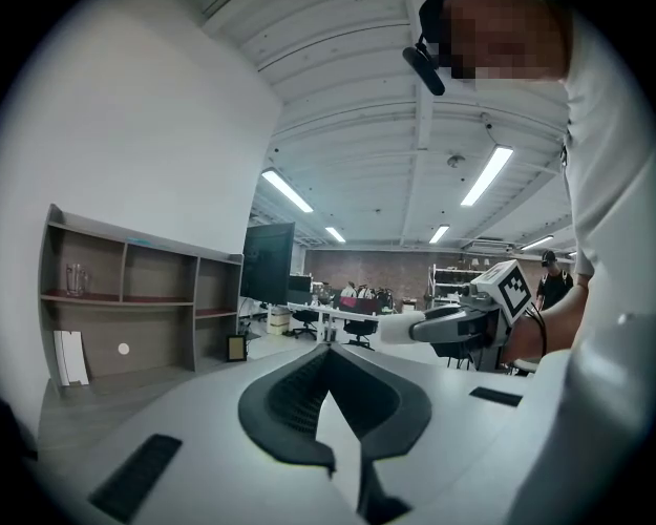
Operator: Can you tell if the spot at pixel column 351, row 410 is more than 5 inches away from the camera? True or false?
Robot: False
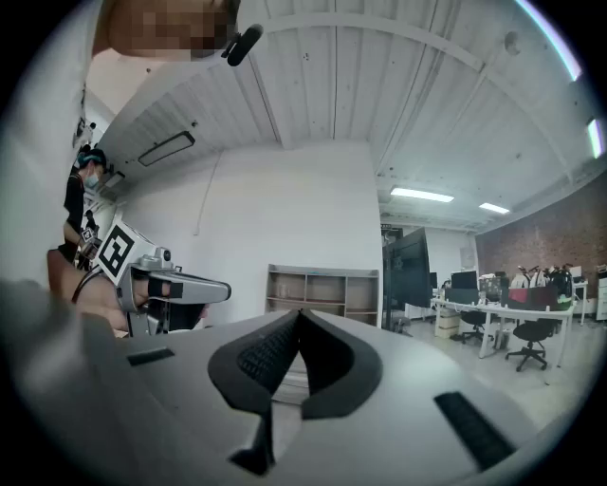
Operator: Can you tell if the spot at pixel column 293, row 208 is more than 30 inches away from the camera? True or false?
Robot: True
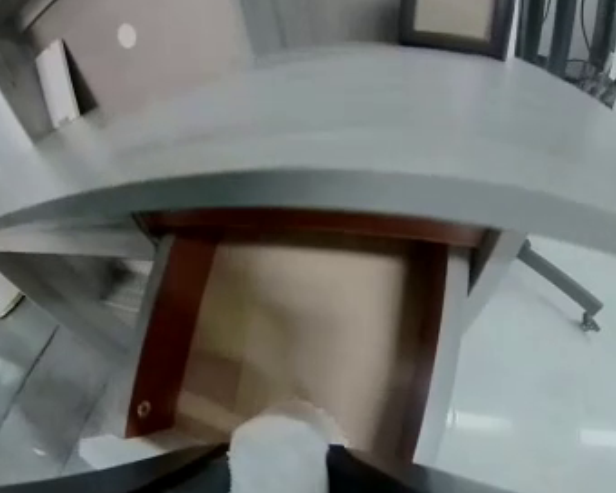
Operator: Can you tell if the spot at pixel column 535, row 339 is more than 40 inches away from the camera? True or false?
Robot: False
